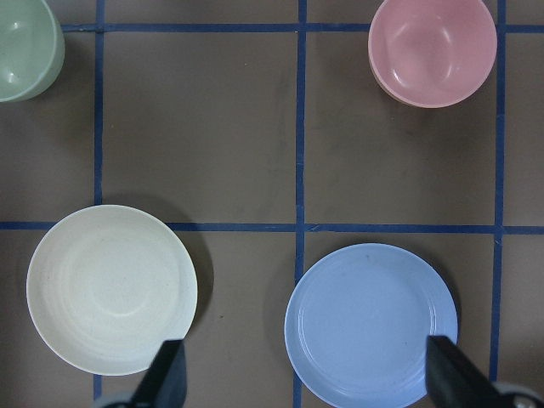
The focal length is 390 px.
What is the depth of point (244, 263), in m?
0.484
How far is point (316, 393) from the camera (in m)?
0.464
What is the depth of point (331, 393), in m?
0.474
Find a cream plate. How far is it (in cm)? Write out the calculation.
Position in the image: (111, 289)
Edges: (45, 342), (175, 234)
Size in pixels = sqrt((175 - 45)**2 + (342 - 234)**2) = 169 px
Real size ~ 20.4 cm
Depth = focal length * real size / size in pixels = 390 * 20.4 / 169 = 47.1 cm
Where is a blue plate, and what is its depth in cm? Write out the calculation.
Position in the image: (370, 324)
Edges: (284, 325), (458, 325)
Size in pixels = 458 - 284 = 174 px
Real size ~ 20.3 cm
Depth = focal length * real size / size in pixels = 390 * 20.3 / 174 = 45.5 cm
